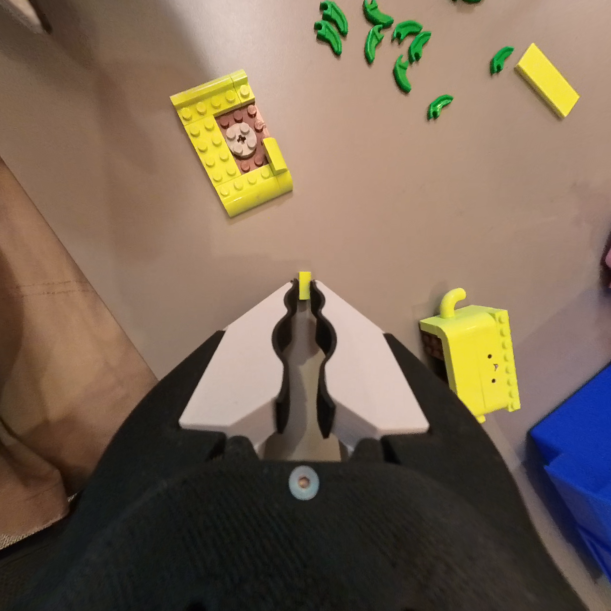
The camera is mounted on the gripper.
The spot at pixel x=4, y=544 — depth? 165 mm.
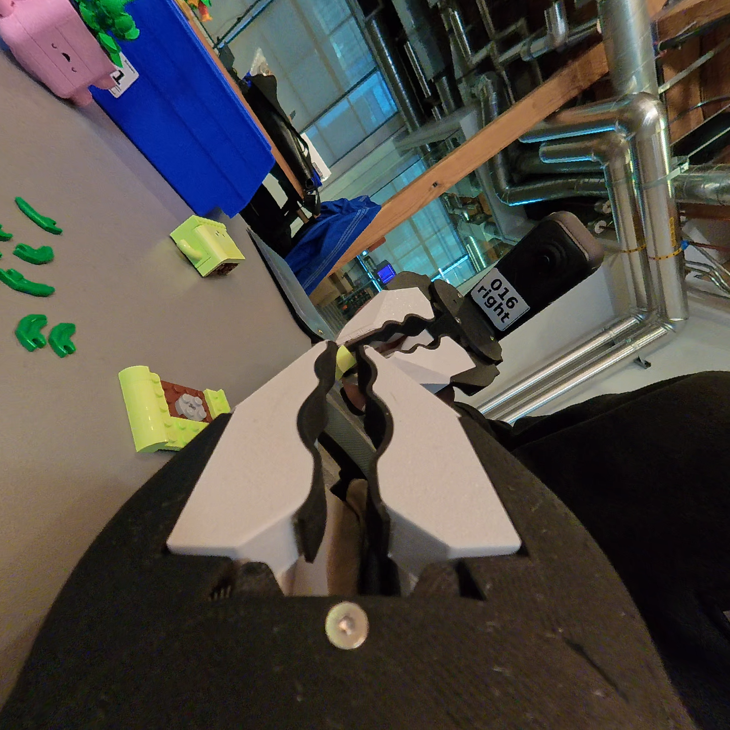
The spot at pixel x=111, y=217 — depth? 230 mm.
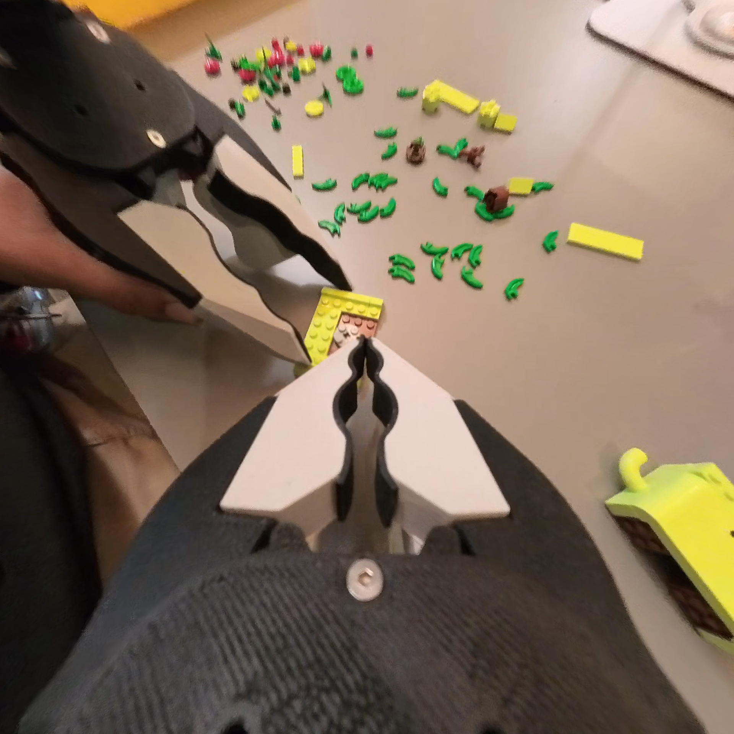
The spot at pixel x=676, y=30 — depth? 300 mm.
